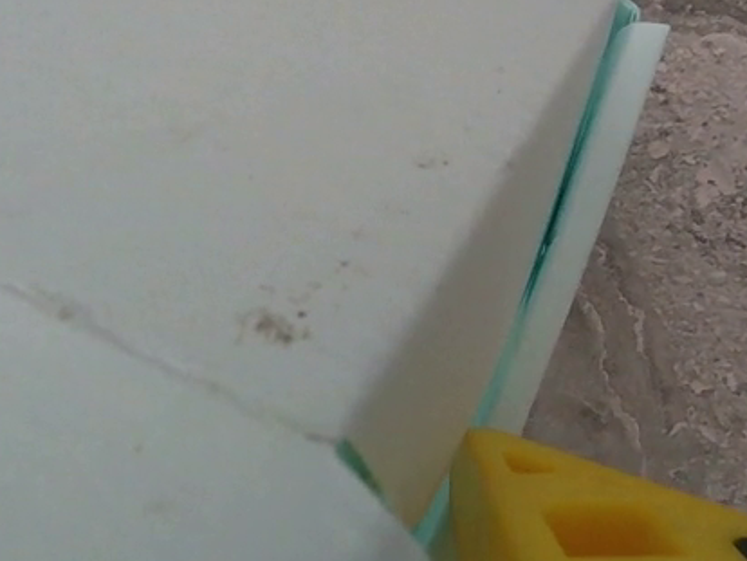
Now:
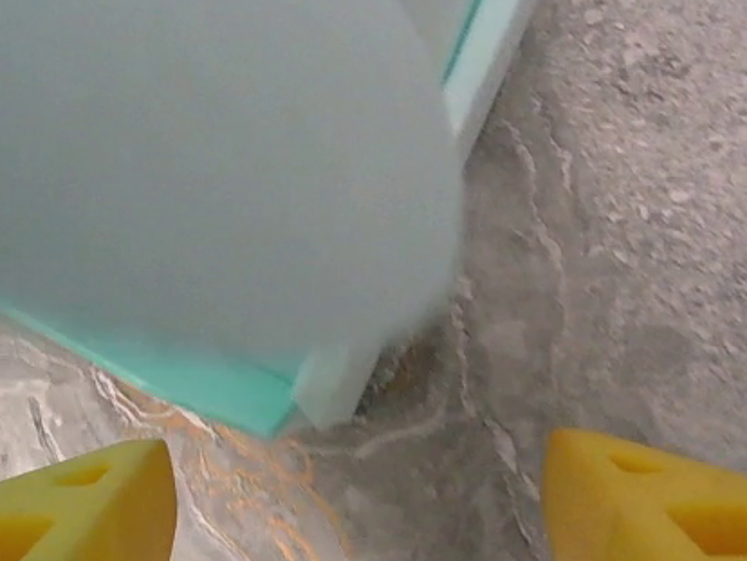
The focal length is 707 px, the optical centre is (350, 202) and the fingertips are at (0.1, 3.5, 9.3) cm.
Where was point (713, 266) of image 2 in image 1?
out of view
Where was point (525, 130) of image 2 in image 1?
[590, 284]
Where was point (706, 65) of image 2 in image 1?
out of view
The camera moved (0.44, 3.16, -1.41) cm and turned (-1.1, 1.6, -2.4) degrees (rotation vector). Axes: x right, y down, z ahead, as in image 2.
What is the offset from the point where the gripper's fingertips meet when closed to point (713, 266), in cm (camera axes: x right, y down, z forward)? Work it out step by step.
Match in image 1: out of view, so can't triangulate
Estimated depth ~ 14.0 cm
Right of the camera = (x - centre x) * depth / focal length = (713 - 350) * 14.0 / 707 = 7.2 cm
Down from the camera = (y - centre y) * depth / focal length = (266 - 202) * 14.0 / 707 = 1.3 cm
From the fingertips = (right, down, depth) - fingertips = (7.2, 1.3, 14.0) - (0.1, 3.5, 9.3) = (7.1, -2.2, 4.7) cm
Between the fingers? no
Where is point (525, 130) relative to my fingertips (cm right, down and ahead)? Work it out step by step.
Match in image 1: (590, 284)
Lens distortion: small
With the camera's turn undone = (590, 284) rotated by (1.1, -1.6, 2.4) degrees = (564, 279)
Parallax in y = 279 - 130 = 149 px
Pixels from centre = 279 - 202 = 77 px
Depth = (focal length * move down - pixels from centre * move ahead) / parallax = (707 * 3.16 - 77 * (-1.41)) / 149 = (2234.12 - (-108.57)) / 149 = 2342.69 / 149 = 15.7 cm
Right of the camera = (x - centre x) * depth / focal length = (525 - 350) * 15.7 / 707 = 3.9 cm
Down from the camera = (y - centre y) * depth / focal length = (130 - 202) * 15.7 / 707 = -1.6 cm
From the fingertips = (right, down, depth) - fingertips = (3.9, -1.6, 15.7) - (0.1, 3.5, 9.3) = (3.8, -5.1, 6.4) cm
Between the fingers? no
